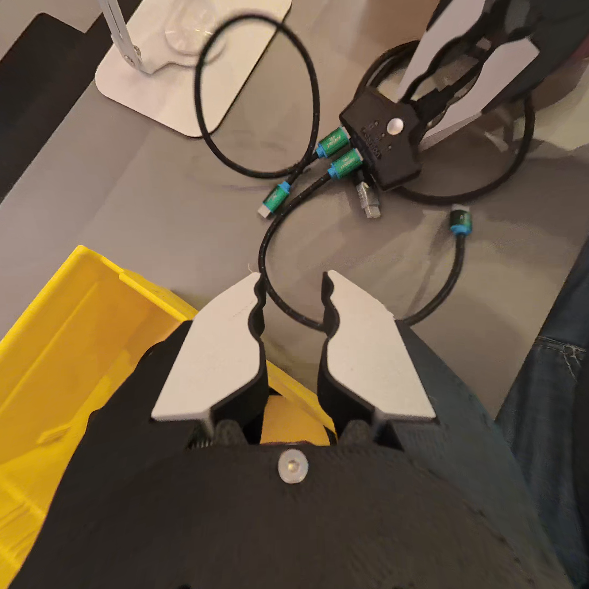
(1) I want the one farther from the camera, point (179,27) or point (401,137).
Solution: point (179,27)
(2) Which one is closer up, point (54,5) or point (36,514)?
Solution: point (36,514)
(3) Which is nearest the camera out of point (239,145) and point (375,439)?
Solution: point (375,439)
